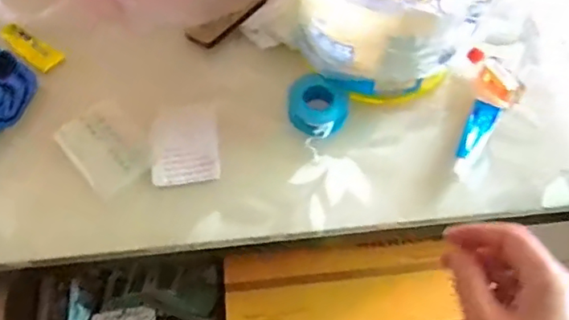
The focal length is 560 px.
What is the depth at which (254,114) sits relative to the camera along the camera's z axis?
493mm

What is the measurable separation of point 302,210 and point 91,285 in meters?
0.312

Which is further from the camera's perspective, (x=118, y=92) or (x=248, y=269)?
(x=248, y=269)

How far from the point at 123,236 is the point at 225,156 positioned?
0.104m

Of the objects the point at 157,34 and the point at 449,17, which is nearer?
the point at 449,17

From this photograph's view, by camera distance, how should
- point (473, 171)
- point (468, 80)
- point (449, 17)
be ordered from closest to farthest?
point (449, 17) < point (473, 171) < point (468, 80)

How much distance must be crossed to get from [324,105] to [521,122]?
0.179 metres

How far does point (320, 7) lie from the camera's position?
0.446 meters

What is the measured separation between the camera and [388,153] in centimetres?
47.3

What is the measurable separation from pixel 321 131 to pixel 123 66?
0.193m

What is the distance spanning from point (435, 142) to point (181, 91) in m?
0.229

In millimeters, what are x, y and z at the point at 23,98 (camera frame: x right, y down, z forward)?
(-227, -54, 492)

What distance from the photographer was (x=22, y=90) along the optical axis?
49.3cm

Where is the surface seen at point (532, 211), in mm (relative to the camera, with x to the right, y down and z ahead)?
(196, 40, 440)

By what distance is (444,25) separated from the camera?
16.11 inches

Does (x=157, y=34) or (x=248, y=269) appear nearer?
(x=157, y=34)

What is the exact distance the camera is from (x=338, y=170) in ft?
1.525

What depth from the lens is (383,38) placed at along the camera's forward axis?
16.55 inches

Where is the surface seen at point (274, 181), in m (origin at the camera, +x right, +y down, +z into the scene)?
(-0.008, 0.018, 0.462)

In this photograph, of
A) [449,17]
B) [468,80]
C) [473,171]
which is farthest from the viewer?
[468,80]

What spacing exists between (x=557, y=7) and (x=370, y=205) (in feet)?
3.407

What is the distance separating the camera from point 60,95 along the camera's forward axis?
49.7 centimetres

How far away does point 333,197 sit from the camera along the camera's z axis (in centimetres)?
45.2
